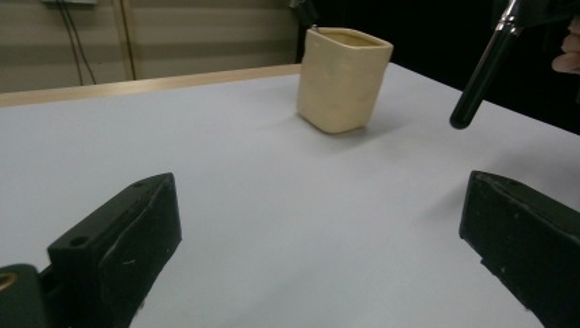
Input: how wide is the cup near column 346, row 55, more than 2 in? Format: JSON
Output: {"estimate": true}
Input: Could you estimate how far the cup near column 346, row 55 is from the camera (inches)? Format: JSON
Output: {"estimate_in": 12}
